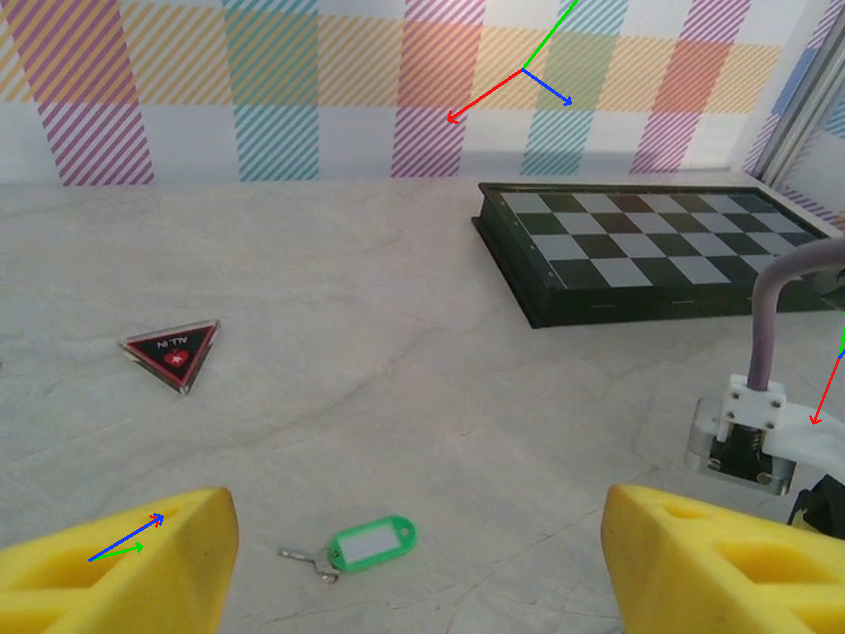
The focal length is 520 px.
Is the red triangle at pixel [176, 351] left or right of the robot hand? left
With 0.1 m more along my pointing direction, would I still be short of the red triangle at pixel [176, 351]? yes
